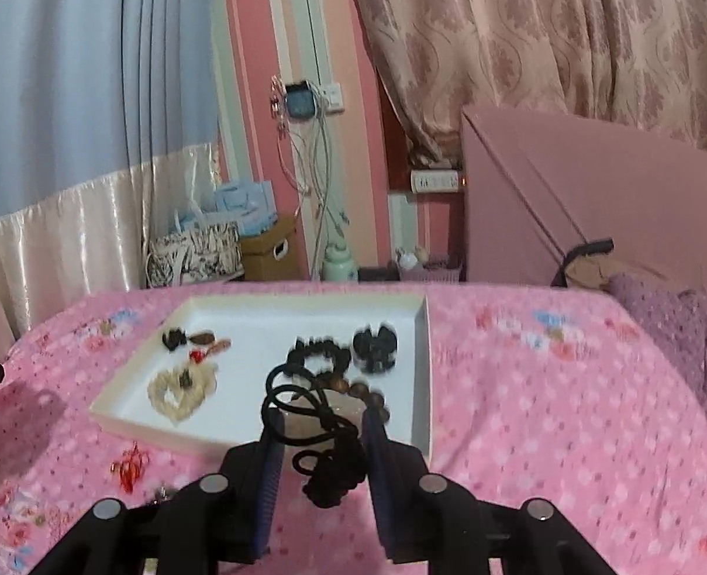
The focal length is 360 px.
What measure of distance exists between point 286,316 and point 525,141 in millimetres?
846

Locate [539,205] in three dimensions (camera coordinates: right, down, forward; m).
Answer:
(0.529, -0.240, 0.910)

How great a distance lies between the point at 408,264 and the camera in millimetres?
1095

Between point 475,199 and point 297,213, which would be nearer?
point 475,199

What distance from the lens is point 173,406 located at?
12.08 inches

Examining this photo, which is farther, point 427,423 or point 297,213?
point 297,213

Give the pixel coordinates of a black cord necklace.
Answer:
(314, 412)

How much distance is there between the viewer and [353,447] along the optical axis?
0.357 feet

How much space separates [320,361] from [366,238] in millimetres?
838

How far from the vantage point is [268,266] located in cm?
101.3

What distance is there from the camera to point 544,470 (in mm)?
228

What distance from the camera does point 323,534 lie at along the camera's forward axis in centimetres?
20.5

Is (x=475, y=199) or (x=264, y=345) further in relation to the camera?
(x=475, y=199)

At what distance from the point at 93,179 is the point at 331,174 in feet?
2.315

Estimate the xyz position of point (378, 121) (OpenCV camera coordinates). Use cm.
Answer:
(8.3, -50.2, 100.6)

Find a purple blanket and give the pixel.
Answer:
(689,348)

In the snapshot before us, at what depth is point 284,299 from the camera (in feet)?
1.516

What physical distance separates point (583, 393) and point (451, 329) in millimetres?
172

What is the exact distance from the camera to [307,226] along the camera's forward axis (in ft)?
3.925
